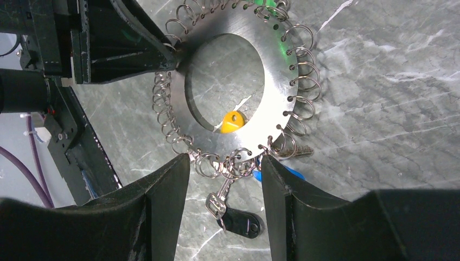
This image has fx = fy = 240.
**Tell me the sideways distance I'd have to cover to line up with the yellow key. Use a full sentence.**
Taken left-right from the claw, the yellow key is located 0.2 inches to the right.

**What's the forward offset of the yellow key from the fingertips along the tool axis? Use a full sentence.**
Ignoring sideways offset, the yellow key is ahead of the fingertips along the tool axis by 2.4 inches.

